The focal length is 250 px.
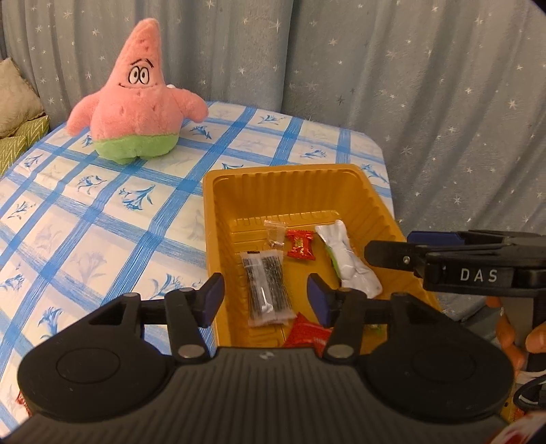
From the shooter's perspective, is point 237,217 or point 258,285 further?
point 237,217

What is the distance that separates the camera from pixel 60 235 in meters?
0.287

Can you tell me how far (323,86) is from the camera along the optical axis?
1.956 ft

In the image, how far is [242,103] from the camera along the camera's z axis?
60.7cm

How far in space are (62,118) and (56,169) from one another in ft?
2.602

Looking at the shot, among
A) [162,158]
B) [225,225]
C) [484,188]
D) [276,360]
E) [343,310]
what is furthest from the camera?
[484,188]

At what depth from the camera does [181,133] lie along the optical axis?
19.27 inches

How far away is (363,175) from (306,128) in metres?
0.268

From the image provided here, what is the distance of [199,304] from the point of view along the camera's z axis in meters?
0.095

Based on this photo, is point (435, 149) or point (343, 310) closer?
point (343, 310)

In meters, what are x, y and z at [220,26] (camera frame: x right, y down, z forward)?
(-0.120, -0.502, 0.532)

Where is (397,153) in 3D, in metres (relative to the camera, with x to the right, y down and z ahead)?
(0.376, -0.180, 0.649)

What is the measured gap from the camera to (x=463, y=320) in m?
0.966

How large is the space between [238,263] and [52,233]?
0.971ft

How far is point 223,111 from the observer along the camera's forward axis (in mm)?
578

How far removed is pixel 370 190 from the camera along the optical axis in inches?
12.36

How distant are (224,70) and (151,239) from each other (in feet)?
1.682

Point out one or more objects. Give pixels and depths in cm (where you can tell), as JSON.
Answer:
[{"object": "small red candy", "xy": [300, 245], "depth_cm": 29.9}, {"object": "red wrapper", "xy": [305, 333], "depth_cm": 22.1}, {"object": "white-silver packet", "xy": [348, 258], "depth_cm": 28.7}, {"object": "yellow plastic tray", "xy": [218, 219], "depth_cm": 27.4}, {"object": "tiny clear bag", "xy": [275, 234]}, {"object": "blue starry curtain", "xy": [410, 68], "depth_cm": 45.4}]
